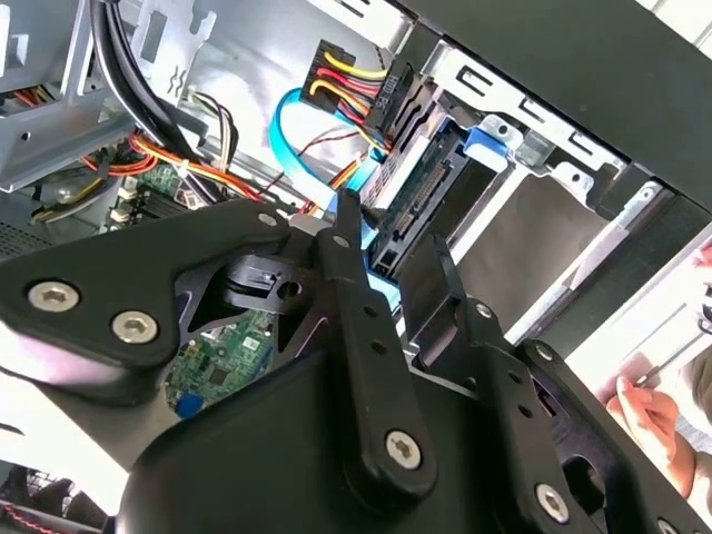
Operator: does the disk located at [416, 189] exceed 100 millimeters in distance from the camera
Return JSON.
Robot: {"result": true}
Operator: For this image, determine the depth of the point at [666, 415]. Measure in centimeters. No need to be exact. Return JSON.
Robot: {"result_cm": 40}
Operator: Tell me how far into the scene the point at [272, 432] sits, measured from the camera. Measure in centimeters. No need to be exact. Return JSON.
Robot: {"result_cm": 7}
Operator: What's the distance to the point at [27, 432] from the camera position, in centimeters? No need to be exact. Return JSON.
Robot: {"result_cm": 7}
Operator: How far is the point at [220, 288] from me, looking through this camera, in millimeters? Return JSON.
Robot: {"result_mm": 106}
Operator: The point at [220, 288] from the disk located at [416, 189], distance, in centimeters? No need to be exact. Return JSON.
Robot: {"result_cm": 10}
